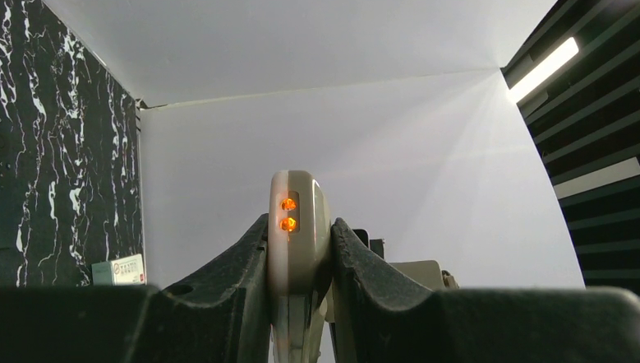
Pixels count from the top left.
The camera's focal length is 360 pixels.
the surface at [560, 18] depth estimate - 92.9 in
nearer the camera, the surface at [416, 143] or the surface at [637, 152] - the surface at [416, 143]
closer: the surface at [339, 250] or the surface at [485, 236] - the surface at [339, 250]
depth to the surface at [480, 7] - 29.1 in
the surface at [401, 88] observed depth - 37.2 in
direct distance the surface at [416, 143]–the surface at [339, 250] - 32.8 in
